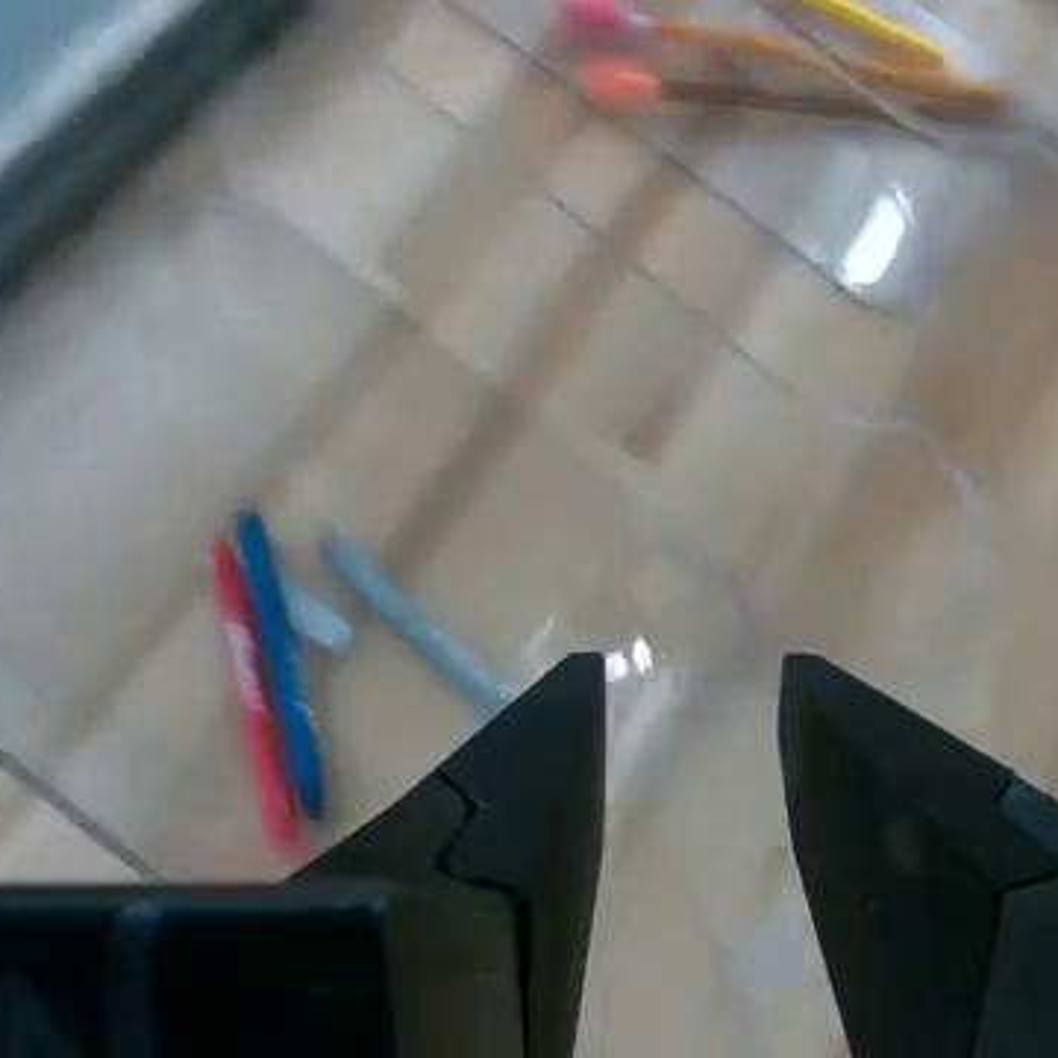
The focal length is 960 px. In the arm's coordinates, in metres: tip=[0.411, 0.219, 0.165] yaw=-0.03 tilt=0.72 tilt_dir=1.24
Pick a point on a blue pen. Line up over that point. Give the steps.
Blue pen: pixel (283, 674)
Going straight down, the gripper lands at: (506, 801)
Gap right in the image ≈ -0.062 m
Gap up in the image ≈ 0.031 m
Image right, in the arm's axes = (cos(yaw), sin(yaw)) = (cos(-0.03), sin(-0.03)) = (1.000, -0.030)
Image up, in the arm's axes = (-sin(yaw), cos(yaw)) = (0.030, 1.000)
Move = gap right × image right + gap up × image up = -0.062 × (1.000, -0.030) + 0.031 × (0.030, 1.000) = (-0.061, 0.033) m
Goal = tip + move = (0.411, 0.219) + (-0.061, 0.033) = (0.350, 0.252) m
Distance to move = √((-0.061)² + 0.033²) = 0.069 m
Lined up to begin with (within 0.02 m)? 0.069 ≥ 0.02, so no
